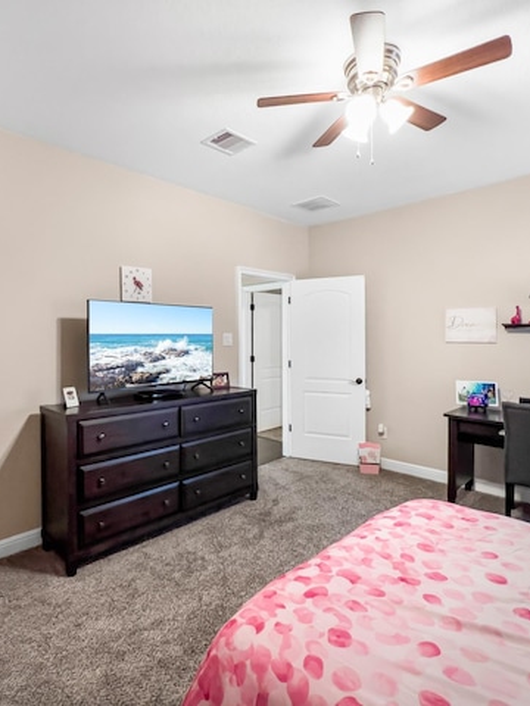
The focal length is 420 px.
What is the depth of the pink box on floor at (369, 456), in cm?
419.9
